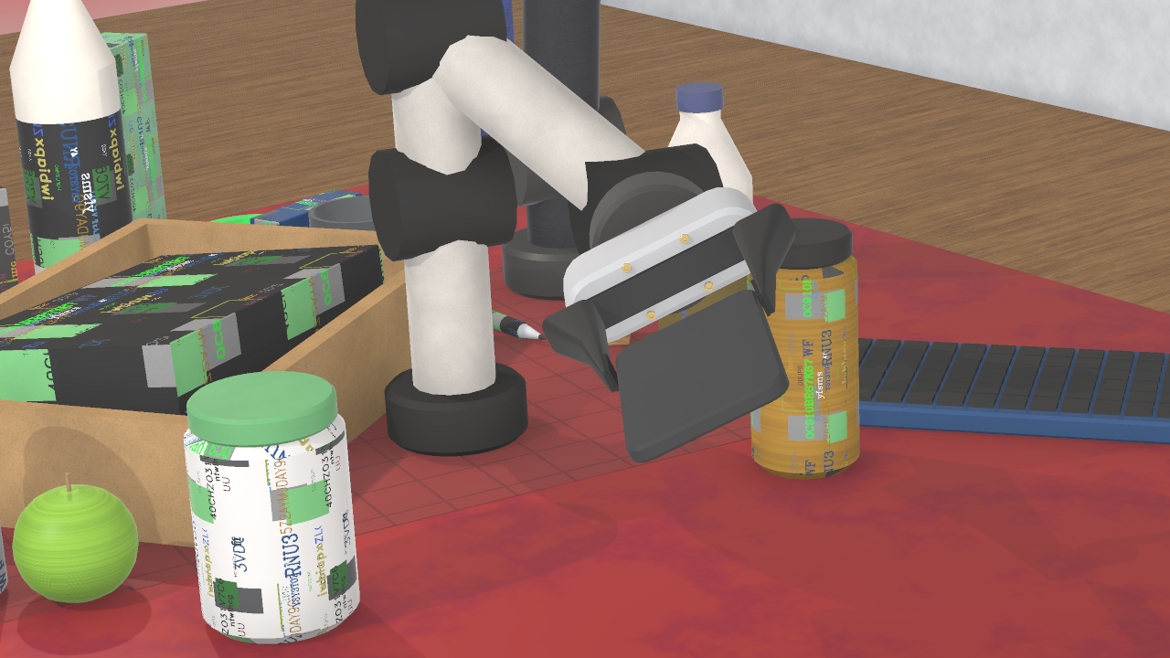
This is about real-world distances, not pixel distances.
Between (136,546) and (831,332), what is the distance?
41.2 cm

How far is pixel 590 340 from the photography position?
1204 mm

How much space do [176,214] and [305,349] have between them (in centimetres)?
309.4

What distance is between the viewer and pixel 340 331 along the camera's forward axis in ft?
4.939

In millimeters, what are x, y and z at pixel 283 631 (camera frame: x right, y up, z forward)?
(-155, -155, 1249)

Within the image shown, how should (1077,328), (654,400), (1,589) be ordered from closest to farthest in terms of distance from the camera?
(654,400) < (1,589) < (1077,328)

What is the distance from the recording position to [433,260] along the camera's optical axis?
147.4cm

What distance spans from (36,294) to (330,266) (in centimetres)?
20.5

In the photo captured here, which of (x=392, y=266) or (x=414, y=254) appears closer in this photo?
(x=414, y=254)

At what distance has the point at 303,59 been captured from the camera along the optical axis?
18.924 feet

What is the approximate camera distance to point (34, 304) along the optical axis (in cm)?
162.8

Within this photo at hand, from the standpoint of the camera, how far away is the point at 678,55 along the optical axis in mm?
5614

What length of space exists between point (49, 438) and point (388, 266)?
37.0 centimetres

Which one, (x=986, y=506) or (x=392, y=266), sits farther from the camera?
(x=392, y=266)

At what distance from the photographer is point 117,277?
1.646 metres

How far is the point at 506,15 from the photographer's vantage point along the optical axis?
3.425 metres

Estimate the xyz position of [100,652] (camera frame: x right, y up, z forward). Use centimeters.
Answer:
(-25.1, -16.7, 125.9)

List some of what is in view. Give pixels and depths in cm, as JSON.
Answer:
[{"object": "jar", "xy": [813, 357], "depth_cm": 140.6}]
